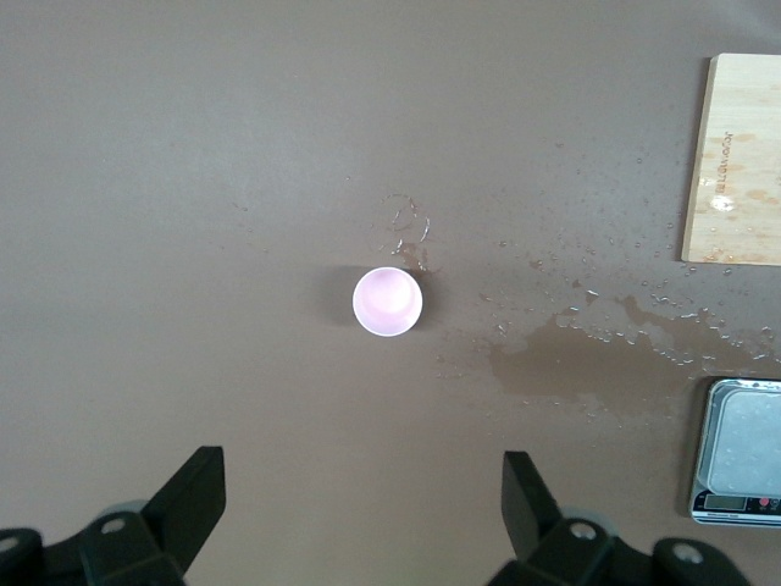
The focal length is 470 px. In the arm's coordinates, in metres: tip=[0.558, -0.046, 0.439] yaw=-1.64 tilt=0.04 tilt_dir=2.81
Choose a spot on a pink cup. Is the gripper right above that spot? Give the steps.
Pink cup: at (386, 298)
Where the gripper would land: (389, 305)
Gap right in the picture ≈ -0.004 m
Gap up in the picture ≈ 0.010 m
Picture right, in the arm's axes = (cos(yaw), sin(yaw)) = (cos(-1.64), sin(-1.64)) = (-0.069, -0.998)
Picture up, in the arm's axes = (-sin(yaw), cos(yaw)) = (0.998, -0.069)
Move = gap right · picture right + gap up · picture up = -0.004 · (-0.069, -0.998) + 0.010 · (0.998, -0.069) = (0.010, 0.003) m
Target = tip + move = (0.558, -0.046) + (0.010, 0.003) = (0.568, -0.043) m
Length of the move = √(0.010² + 0.003²) = 0.010 m
Lined up (within 0.02 m)? 0.010 < 0.02, so yes
